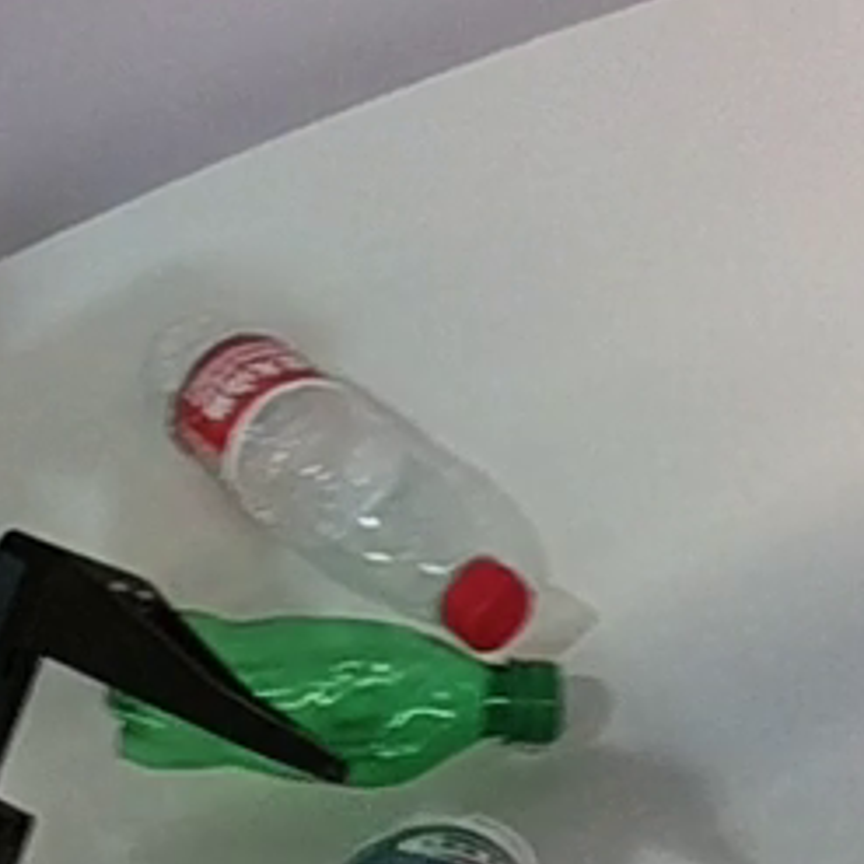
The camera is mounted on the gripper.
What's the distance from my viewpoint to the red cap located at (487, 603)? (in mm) 416
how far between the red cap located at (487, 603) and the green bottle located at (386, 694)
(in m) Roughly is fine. 0.05
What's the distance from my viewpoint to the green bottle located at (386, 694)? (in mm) 409
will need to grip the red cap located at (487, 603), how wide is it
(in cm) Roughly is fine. 3
